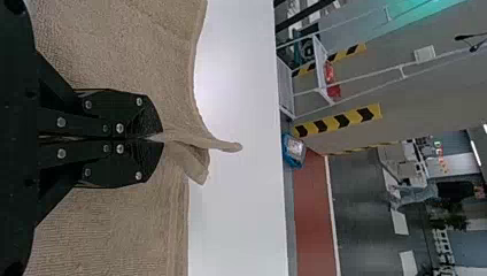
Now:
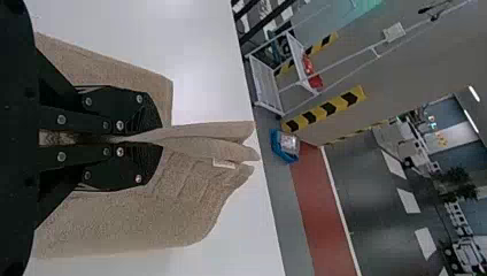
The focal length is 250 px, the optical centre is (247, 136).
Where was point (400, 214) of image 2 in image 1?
[388, 233]
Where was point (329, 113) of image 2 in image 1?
[341, 125]
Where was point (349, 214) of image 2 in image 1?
[341, 226]
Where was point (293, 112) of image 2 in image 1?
[304, 117]
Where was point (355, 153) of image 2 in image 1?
[356, 167]
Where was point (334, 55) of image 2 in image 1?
[358, 67]
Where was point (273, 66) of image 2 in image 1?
[292, 66]
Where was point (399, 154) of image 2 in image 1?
[398, 174]
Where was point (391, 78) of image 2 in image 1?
[412, 102]
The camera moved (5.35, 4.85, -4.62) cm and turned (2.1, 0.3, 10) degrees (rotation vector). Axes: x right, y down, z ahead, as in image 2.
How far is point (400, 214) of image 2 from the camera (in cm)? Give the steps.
Same point in image 1: (388, 233)
Lens distortion: small
With the camera's turn undone = (388, 233) rotated by (-2.1, -0.3, -10) degrees = (404, 217)
Disparity in x = 404 - 400 = 4 px, too small to triangulate
Depth by eye ≈ 494.2 cm
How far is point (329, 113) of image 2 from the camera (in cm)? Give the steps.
Same point in image 1: (341, 125)
Lens distortion: small
With the camera's turn undone = (341, 125) rotated by (-2.1, -0.3, -10) degrees = (337, 118)
Disparity in x = 337 - 329 = 8 px, too small to triangulate
Depth by eye ≈ 219.2 cm
